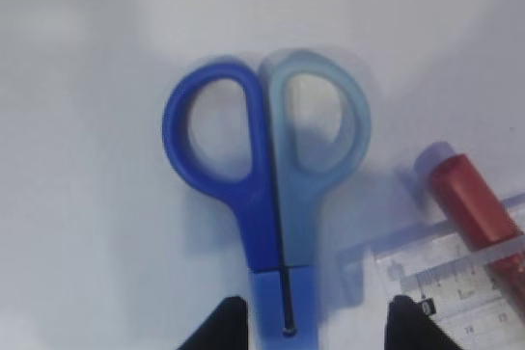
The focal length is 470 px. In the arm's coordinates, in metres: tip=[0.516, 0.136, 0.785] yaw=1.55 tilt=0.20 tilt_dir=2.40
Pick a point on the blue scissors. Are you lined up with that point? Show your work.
Blue scissors: at (275, 201)
Where the gripper would land: (311, 308)
Offset right in the picture ≈ -0.010 m
Offset up in the picture ≈ 0.031 m
Picture right, in the arm's axes = (cos(yaw), sin(yaw)) = (cos(1.55), sin(1.55)) = (0.021, 1.000)
Picture up, in the arm's axes = (-sin(yaw), cos(yaw)) = (-1.000, 0.021)
Move = offset right × picture right + offset up × picture up = -0.010 × (0.021, 1.000) + 0.031 × (-1.000, 0.021) = (-0.031, -0.009) m
Goal = tip + move = (0.516, 0.136) + (-0.031, -0.009) = (0.485, 0.127) m
Distance to move = √((-0.031)² + (-0.009)²) = 0.032 m
Lined up (within 0.02 m)? 0.032 ≥ 0.02, so no
